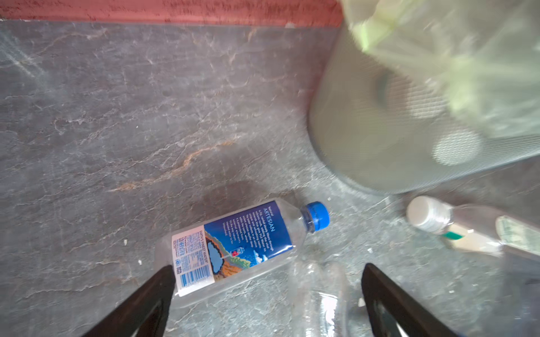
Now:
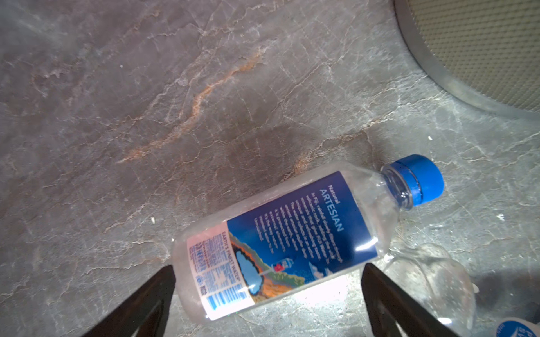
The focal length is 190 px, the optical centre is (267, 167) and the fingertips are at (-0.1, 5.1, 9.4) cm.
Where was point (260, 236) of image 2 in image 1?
[225, 233]
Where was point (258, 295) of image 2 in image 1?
[218, 274]
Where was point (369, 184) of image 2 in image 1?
[290, 210]
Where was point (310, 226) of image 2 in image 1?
[256, 228]
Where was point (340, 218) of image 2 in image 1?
[273, 223]
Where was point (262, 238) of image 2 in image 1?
[226, 234]
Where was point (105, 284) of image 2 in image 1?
[43, 311]
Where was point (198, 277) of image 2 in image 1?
[177, 260]
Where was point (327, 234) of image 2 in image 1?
[265, 233]
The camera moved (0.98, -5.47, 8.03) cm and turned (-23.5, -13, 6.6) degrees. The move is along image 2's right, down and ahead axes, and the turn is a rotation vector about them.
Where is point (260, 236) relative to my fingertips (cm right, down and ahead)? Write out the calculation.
Same point in image 1: (225, 233)
Lens distortion: small
Without the rotation = (225, 233) rotated by (23.5, 13, -6.6) degrees = (273, 154)
Shift in y = 154 - 236 = -82 px
Pixels from centre = 154 - 167 = -13 px
Depth = (focal length * move down - pixels from centre * move ahead) / shift = (190 * (-5.47) - (-13) * 8.03) / (-82) = (-1039.3 - (-104.39)) / (-82) = -934.91 / (-82) = 11.4 cm
Right of the camera ≈ -0.4 cm
Down from the camera ≈ 3.9 cm
Offset = (right, down, depth) - fingertips = (-0.4, 3.9, 11.4) - (-0.1, 5.1, 9.4) = (-0.3, -1.2, 2.0) cm
If I closed now, would that point be between the fingertips? no
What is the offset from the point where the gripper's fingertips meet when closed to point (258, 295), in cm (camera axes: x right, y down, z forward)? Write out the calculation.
Same point in image 1: (218, 274)
Lens distortion: small
Without the rotation = (218, 274) rotated by (23.5, 13, -6.6) degrees = (272, 187)
Shift in y = 187 - 295 = -108 px
Pixels from centre = 187 - 167 = 20 px
Depth = (focal length * move down - pixels from centre * move ahead) / shift = (190 * (-5.47) - 20 * 8.03) / (-108) = (-1039.3 - 160.6) / (-108) = -1199.9 / (-108) = 11.1 cm
Right of the camera ≈ -0.6 cm
Down from the camera ≈ 7.0 cm
Offset = (right, down, depth) - fingertips = (-0.6, 7.0, 11.1) - (-0.1, 5.1, 9.4) = (-0.5, 1.9, 1.7) cm
If I closed now, would that point be between the fingertips? no
